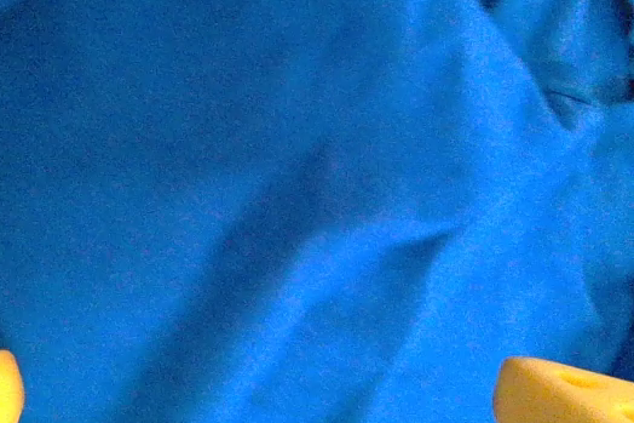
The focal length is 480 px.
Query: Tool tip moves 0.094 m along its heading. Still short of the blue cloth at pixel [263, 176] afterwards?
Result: no
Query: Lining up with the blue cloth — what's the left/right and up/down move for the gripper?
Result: right: 0.001 m / up: 0.025 m
